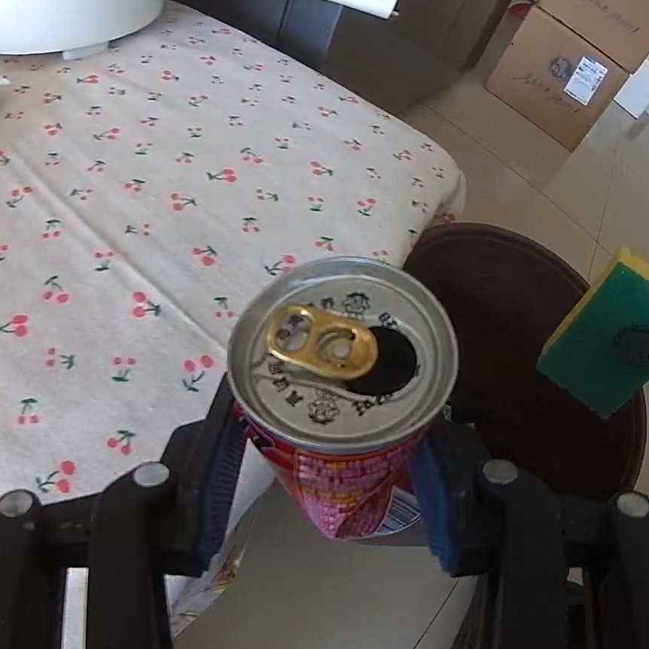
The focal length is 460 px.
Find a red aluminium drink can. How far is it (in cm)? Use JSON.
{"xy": [336, 440], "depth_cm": 8.4}
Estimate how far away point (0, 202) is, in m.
0.216
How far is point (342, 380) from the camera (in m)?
0.091
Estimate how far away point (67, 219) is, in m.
0.223
